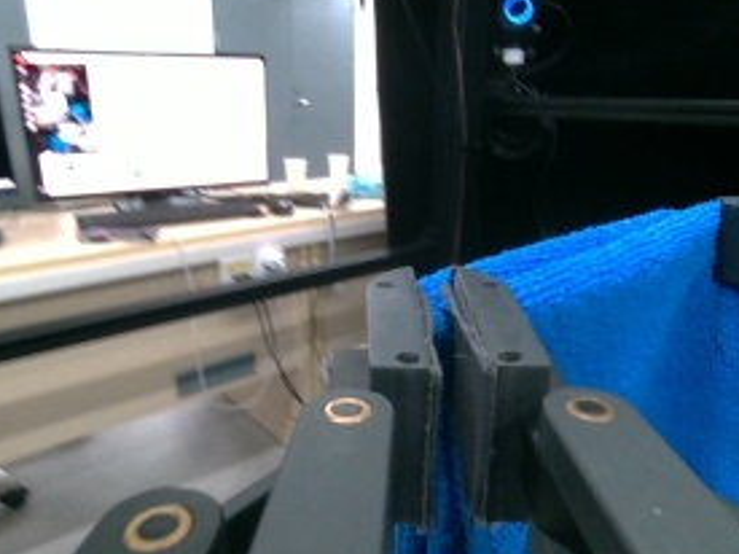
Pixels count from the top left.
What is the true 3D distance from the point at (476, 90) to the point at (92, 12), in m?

approx 3.302 metres

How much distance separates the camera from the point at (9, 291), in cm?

Approximately 106.4 centimetres.

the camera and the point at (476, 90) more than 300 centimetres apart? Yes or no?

No.

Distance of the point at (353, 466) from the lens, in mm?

Around 61 millimetres.

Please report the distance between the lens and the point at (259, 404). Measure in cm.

I'd say 187.7 centimetres.

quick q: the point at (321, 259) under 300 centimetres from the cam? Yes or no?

Yes.

